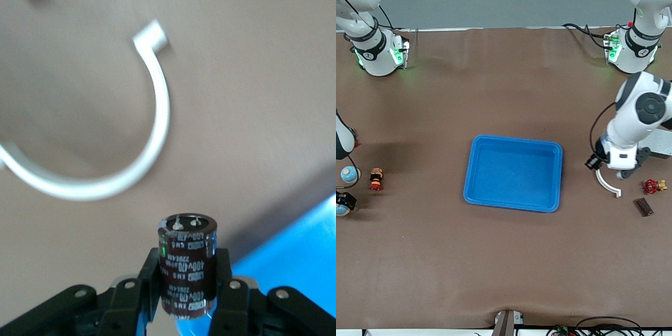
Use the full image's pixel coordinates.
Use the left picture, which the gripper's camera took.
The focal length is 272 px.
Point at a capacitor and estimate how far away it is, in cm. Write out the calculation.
Position in the image: (187, 265)
Edge pixels: (187, 213), (187, 319)
Span in pixels = 319 - 213 = 106 px
Real span ~ 5.4 cm
Depth = focal length * real span / span in pixels = 272 * 5.4 / 106 = 13.9 cm
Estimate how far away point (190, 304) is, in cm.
13.6
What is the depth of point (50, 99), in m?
0.250
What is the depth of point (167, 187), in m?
0.274
